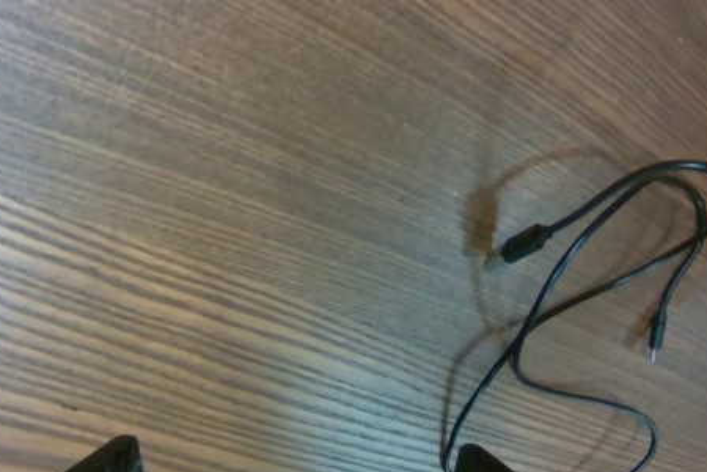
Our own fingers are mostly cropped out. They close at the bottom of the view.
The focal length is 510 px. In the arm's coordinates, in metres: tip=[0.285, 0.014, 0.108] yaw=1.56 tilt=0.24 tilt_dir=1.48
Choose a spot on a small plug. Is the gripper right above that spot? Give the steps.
Small plug: at (528, 241)
Where the gripper would land: (229, 231)
Error right in the picture ~ 0.123 m
Error up in the picture ~ -0.008 m
Picture right, in the arm's axes = (cos(yaw), sin(yaw)) = (cos(1.56), sin(1.56)) = (0.011, 1.000)
Picture up, in the arm's axes = (-sin(yaw), cos(yaw)) = (-1.000, 0.011)
Move = error right * picture right + error up * picture up = 0.123 * (0.011, 1.000) + (-0.008) * (-1.000, 0.011) = (0.009, 0.123) m
Target = tip + move = (0.285, 0.014) + (0.009, 0.123) = (0.294, 0.137) m
Length of the move = sqrt(0.009**2 + 0.123**2) = 0.123 m
Lined up (within 0.02 m)? 0.123 >= 0.02, so no
